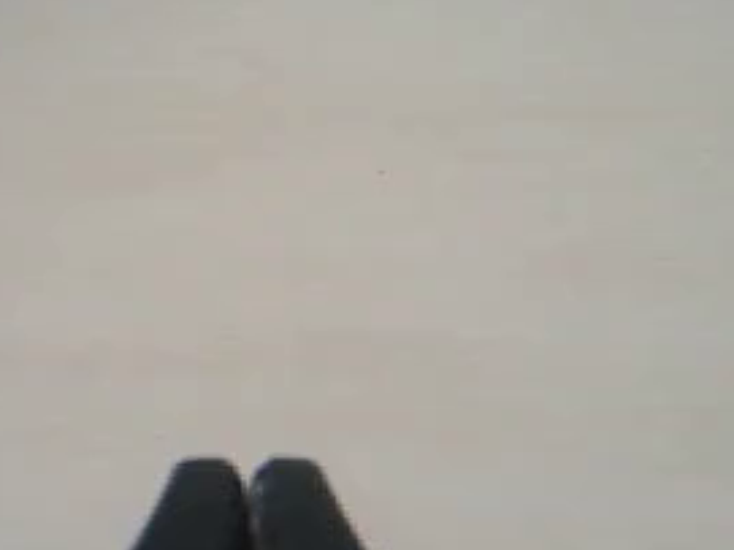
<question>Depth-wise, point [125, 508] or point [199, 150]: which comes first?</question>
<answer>Point [125, 508]</answer>
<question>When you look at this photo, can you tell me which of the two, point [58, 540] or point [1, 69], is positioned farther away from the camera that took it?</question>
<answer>Point [1, 69]</answer>
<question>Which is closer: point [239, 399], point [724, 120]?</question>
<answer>Point [239, 399]</answer>
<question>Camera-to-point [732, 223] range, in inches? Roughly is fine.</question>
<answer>18 inches</answer>
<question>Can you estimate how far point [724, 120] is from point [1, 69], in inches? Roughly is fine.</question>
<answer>12 inches</answer>
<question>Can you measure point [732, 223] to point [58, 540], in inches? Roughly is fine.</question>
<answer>10 inches</answer>
